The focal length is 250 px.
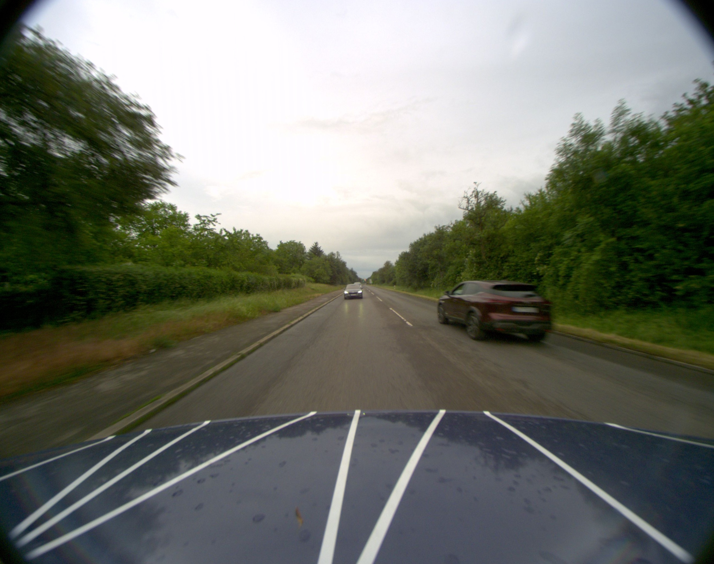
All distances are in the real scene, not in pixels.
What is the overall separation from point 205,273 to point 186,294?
2.14 meters

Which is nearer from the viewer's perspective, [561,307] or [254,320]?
[561,307]

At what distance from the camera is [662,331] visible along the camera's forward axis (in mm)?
7446

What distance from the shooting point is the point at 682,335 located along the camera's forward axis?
23.5ft

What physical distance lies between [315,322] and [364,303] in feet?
28.3

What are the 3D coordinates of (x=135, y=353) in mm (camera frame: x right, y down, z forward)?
(-4704, 1449, 5290)

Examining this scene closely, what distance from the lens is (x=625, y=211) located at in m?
11.4

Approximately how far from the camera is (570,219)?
11430 millimetres

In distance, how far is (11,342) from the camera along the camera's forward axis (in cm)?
566

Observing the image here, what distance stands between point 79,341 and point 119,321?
2.63m

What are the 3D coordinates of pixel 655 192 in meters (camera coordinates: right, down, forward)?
(10.72, -3.31, 9.04)

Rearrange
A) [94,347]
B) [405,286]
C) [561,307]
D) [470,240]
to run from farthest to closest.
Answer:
[405,286] → [470,240] → [94,347] → [561,307]

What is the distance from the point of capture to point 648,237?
8425 millimetres

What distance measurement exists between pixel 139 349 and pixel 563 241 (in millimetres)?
16193

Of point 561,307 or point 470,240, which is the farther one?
point 470,240

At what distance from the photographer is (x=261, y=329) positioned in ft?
29.9

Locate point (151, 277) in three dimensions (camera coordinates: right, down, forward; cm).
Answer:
(-807, -30, 977)

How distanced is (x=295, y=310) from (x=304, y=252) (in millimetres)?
66265

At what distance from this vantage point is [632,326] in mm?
7874

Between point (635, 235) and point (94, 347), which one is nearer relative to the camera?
point (94, 347)

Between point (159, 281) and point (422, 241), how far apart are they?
34594mm

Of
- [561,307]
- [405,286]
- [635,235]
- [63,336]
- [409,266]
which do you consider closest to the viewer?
[561,307]

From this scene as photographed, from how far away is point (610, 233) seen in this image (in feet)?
34.0
